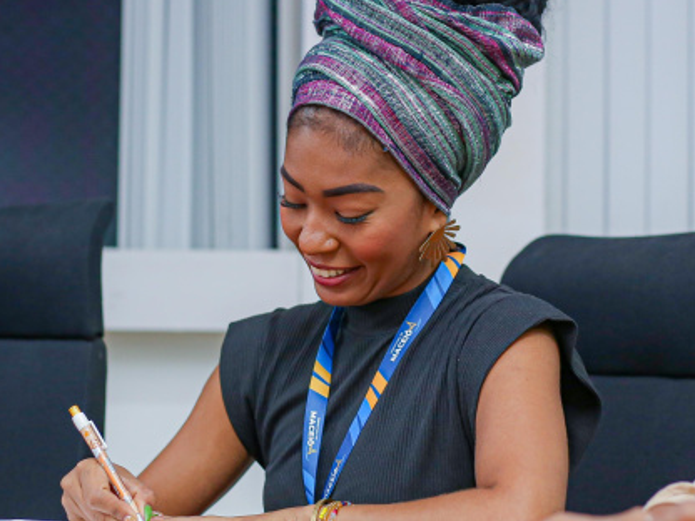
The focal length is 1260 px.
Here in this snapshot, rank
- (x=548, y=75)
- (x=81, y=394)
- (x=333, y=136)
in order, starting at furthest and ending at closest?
(x=548, y=75)
(x=81, y=394)
(x=333, y=136)

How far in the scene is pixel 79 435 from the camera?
2.02m

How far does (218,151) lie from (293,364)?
1.21 metres

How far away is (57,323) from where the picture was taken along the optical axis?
2.07 metres

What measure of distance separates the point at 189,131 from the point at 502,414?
5.27ft

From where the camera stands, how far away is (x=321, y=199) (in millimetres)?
1716

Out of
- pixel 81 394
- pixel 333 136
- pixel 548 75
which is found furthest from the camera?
pixel 548 75

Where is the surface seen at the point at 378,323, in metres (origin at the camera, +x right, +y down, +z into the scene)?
(0.04, 0.09, 1.82)

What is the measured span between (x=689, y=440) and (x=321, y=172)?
0.67m

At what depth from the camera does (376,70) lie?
169cm

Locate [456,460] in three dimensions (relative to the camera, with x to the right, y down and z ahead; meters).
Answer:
(0.14, 0.26, 1.67)

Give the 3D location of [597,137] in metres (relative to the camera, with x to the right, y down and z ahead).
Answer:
(0.59, -0.29, 2.97)

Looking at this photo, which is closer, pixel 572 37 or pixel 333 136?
pixel 333 136

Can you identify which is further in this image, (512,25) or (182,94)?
(182,94)

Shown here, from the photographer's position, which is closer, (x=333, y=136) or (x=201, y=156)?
(x=333, y=136)

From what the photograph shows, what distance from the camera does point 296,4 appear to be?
3.00m

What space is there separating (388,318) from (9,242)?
2.33 feet

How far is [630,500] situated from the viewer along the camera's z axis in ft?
6.17

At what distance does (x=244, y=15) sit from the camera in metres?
3.01

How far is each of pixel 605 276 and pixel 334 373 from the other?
47cm

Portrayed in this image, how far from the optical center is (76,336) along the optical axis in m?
2.07

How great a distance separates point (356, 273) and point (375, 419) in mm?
204

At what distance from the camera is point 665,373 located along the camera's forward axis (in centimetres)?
191
